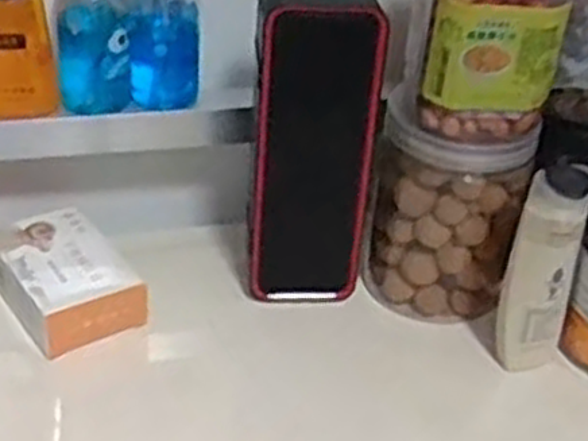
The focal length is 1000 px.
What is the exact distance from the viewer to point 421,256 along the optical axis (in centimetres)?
55.3

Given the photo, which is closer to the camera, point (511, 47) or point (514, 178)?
point (511, 47)

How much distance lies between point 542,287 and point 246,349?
161mm

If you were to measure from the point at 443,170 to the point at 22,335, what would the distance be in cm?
23.9

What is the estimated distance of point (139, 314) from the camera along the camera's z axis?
542 mm

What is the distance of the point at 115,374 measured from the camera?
0.530m

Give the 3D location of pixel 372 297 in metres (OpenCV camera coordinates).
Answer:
(0.046, 0.045, 0.586)

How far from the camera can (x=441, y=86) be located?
494 mm

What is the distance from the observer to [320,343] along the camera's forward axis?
0.547m

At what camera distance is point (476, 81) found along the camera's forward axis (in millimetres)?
490

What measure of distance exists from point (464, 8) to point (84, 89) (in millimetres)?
211

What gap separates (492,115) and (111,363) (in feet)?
0.780

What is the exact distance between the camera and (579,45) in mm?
512

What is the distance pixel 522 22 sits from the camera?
1.533 feet

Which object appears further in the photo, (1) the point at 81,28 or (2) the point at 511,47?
(1) the point at 81,28

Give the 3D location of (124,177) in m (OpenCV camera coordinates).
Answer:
(-0.106, -0.027, 0.627)

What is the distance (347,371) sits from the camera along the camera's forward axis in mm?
539

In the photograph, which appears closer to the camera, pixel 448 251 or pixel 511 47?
pixel 511 47

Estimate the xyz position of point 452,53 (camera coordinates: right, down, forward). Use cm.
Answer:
(7.5, -7.9, 48.0)

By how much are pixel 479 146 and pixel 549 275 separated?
0.246ft

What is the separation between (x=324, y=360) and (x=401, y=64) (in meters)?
0.166
